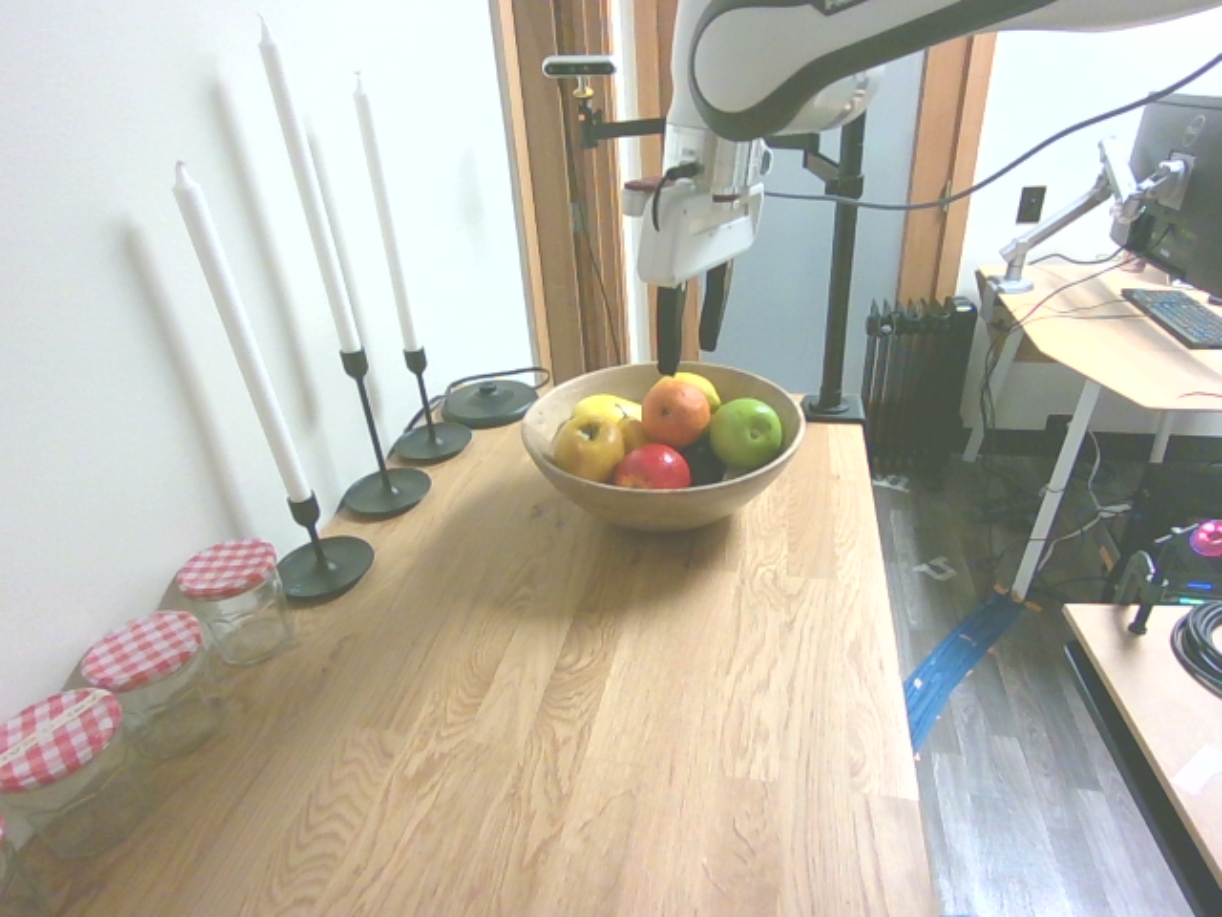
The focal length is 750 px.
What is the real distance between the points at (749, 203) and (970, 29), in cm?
31.2
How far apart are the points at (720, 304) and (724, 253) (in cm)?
6.5
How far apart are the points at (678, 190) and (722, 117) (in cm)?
10.6
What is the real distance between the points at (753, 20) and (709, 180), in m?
0.16
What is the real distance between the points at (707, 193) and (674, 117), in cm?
6.9
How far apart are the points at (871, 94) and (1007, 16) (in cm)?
15.2
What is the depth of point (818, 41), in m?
0.48
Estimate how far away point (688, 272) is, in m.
0.66
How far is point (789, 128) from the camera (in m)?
0.53
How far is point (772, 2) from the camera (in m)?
0.48
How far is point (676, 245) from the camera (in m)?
0.63
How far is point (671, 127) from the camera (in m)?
0.65
